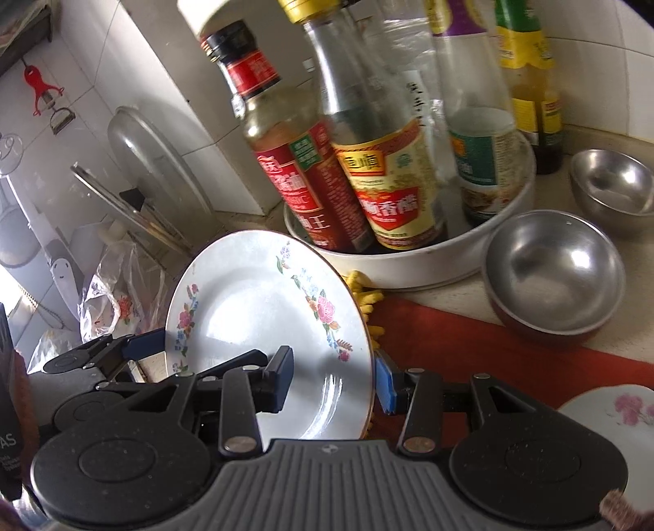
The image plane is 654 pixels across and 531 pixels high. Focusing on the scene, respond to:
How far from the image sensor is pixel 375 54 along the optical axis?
0.150m

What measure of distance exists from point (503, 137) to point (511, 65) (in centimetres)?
13.9

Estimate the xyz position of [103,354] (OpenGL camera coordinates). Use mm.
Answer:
(-151, -48, -159)

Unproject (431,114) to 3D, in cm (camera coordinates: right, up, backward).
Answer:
(10.5, 17.3, -26.5)

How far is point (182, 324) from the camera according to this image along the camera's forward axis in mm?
193

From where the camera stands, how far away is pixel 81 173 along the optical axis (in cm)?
28.3

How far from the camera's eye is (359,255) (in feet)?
0.827

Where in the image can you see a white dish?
(442,262)

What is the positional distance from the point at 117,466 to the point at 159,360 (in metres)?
0.406

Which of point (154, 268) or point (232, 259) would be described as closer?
point (232, 259)

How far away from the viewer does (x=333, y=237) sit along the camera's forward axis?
265 mm

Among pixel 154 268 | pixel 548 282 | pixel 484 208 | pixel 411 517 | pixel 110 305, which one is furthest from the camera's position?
pixel 154 268

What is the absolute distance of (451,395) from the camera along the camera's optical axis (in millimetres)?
84

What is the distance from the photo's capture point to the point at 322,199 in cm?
23.4

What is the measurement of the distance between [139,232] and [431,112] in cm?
41.7

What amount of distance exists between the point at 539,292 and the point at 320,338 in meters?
0.173

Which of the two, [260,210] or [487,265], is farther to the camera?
[260,210]

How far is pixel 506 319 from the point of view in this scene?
0.178 metres
